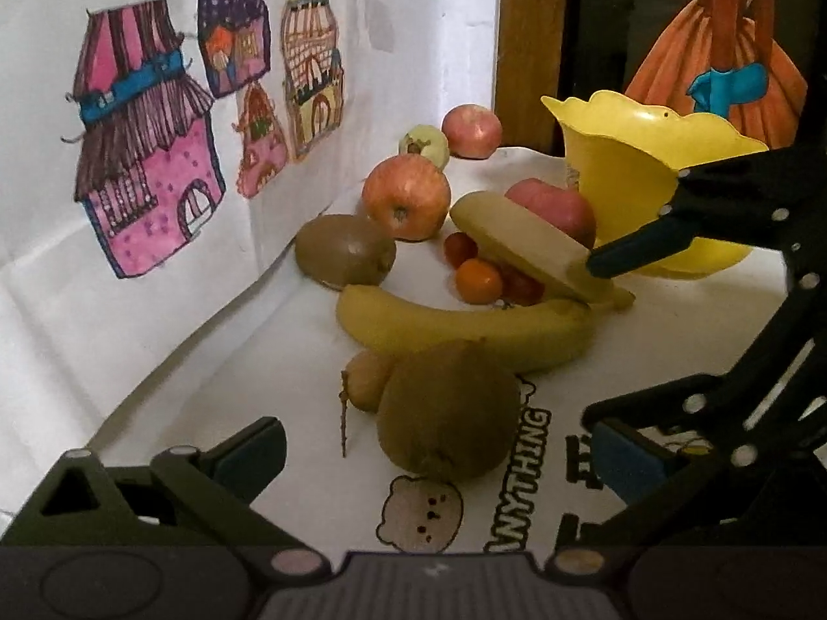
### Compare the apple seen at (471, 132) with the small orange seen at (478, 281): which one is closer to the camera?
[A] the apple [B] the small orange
B

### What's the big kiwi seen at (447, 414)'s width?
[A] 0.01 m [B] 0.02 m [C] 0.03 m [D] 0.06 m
D

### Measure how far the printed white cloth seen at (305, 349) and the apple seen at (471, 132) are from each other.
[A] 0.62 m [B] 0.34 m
B

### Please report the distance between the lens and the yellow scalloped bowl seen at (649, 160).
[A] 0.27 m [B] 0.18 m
A

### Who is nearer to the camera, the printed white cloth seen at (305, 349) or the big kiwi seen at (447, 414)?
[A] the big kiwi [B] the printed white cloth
A

